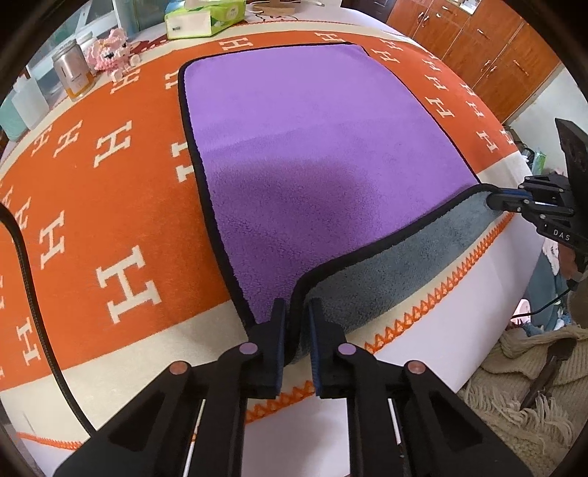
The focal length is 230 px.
the grey underside @ (397,264) compared to the purple towel @ (312,147), nearer:
The grey underside
further back: the spot at (367,357) or the spot at (300,55):
The spot at (300,55)
farther-by the spot at (131,277) vs the spot at (275,376):
6 cm
camera range to the spot at (191,283):
13 cm
measured depth of the spot at (286,368):
13 cm
the spot at (238,113) observed depth:
17 cm
true distance the spot at (286,368) to the grey underside @ (397,264):
10 cm
Euclidean the spot at (275,376)–the purple towel @ (312,147):
16 cm
